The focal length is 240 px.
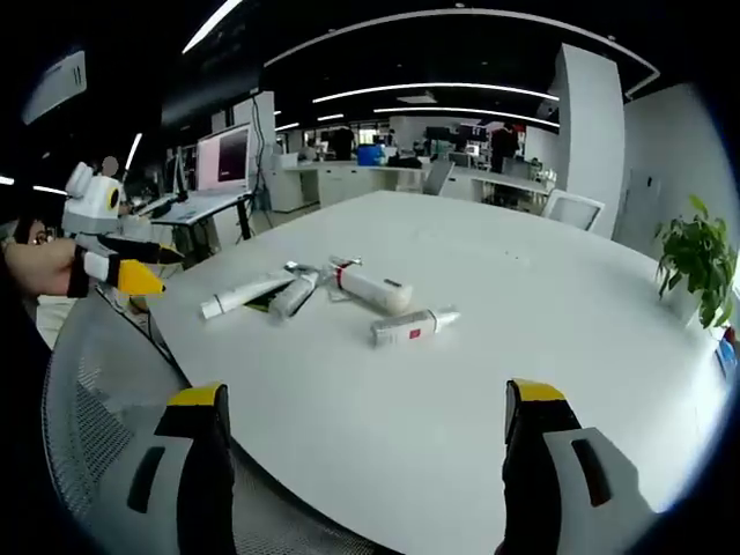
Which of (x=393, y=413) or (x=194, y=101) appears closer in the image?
(x=393, y=413)

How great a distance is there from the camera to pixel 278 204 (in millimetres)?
3730

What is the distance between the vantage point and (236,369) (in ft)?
0.887

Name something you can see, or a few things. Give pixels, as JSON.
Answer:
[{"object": "mesh chair", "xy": [110, 382]}]

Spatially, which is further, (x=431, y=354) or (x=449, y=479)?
(x=431, y=354)

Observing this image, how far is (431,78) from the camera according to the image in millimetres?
3531

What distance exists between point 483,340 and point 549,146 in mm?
6167

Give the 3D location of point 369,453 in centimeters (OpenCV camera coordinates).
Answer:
(0.3, 16.1, 18.3)

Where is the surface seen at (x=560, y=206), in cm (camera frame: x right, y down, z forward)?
(93.0, -34.5, 86.3)

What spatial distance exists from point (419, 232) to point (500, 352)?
1.465 ft

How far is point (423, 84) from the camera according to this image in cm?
373.2

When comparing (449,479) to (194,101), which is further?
(194,101)

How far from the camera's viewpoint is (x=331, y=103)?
459.2 cm

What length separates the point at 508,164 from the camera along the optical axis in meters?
2.886

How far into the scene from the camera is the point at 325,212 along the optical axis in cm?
90.2

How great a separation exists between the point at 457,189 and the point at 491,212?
1.487 m

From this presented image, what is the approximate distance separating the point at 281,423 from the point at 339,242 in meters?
0.486

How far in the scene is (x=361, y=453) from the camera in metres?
0.183
